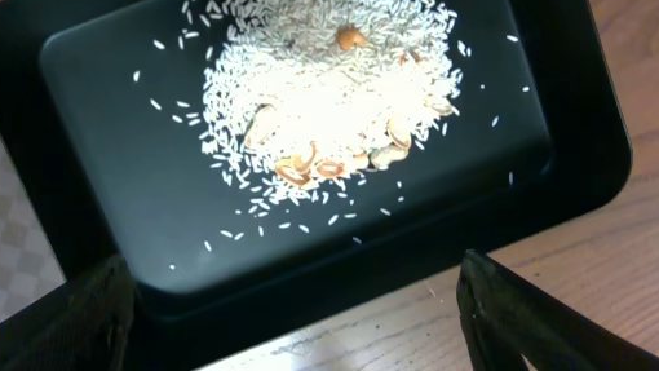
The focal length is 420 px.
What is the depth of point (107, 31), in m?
0.217
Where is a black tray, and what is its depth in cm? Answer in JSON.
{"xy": [62, 39], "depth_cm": 21.5}
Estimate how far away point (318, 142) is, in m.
0.226
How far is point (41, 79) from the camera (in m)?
0.215
